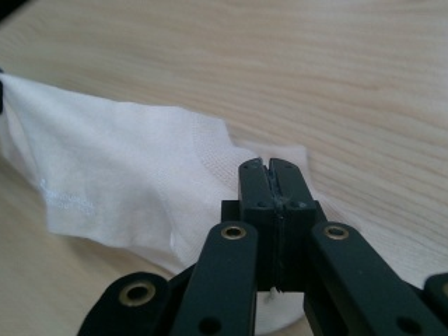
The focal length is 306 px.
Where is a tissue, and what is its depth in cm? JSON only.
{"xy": [119, 189], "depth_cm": 13.9}
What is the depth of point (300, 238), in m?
0.077
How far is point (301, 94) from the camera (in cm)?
19.9
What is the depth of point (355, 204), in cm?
15.1
